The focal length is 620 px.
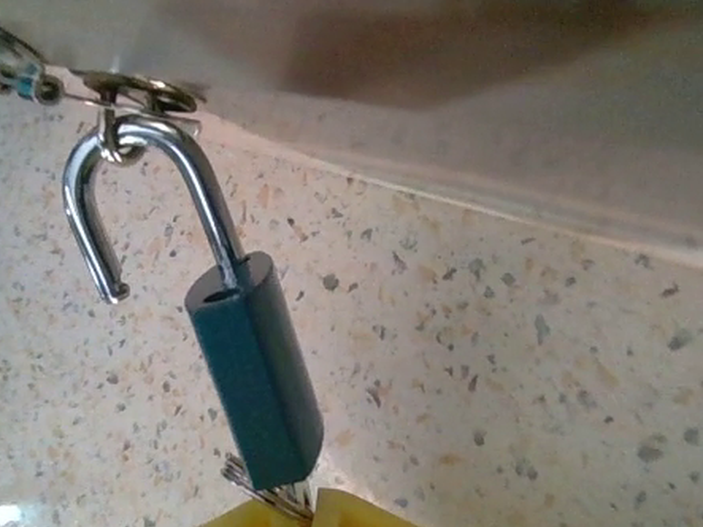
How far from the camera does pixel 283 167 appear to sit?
0.449ft

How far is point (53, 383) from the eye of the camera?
0.561 ft

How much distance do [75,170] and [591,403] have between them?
0.08 m

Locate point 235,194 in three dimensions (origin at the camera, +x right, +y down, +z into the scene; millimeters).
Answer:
(-27, -16, 143)

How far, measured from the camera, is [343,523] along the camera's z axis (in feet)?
0.26

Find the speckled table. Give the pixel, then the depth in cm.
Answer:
(551, 381), 10.1 cm

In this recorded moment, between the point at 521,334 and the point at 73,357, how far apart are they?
12.4cm

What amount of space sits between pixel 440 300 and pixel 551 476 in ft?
0.11

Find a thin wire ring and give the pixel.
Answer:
(286, 499)

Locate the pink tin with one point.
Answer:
(503, 32)

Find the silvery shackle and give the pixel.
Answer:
(205,197)

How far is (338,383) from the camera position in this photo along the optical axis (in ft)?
0.40

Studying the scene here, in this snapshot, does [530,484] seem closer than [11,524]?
Yes

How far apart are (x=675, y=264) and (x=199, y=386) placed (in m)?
0.10

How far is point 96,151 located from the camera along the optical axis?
0.08 metres

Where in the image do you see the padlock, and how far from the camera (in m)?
(257, 381), 0.074 m

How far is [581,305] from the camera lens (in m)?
0.10

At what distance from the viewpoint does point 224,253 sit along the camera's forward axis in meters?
0.08

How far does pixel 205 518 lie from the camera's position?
134 millimetres

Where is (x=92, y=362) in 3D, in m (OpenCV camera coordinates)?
(-0.070, 0.027, 0.163)

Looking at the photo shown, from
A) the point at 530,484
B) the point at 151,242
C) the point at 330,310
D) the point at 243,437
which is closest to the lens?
the point at 243,437

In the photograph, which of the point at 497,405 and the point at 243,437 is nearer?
the point at 243,437
